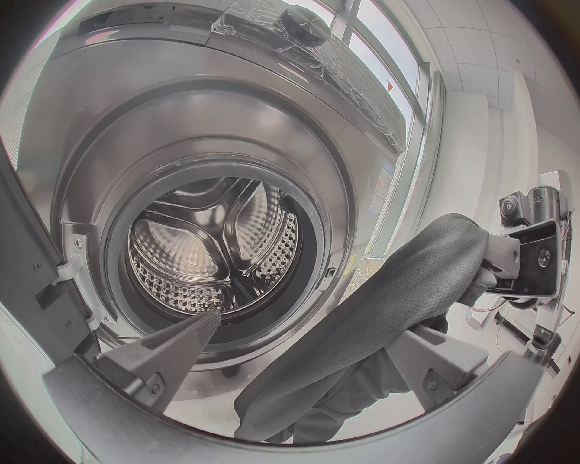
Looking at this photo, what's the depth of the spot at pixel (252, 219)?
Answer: 507 millimetres
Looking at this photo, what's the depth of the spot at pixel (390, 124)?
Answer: 212 millimetres
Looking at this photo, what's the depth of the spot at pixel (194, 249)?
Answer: 431 millimetres
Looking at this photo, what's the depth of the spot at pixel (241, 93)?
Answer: 112 millimetres
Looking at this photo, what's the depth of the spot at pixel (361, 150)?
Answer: 209 millimetres
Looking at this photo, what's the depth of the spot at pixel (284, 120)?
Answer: 145 millimetres
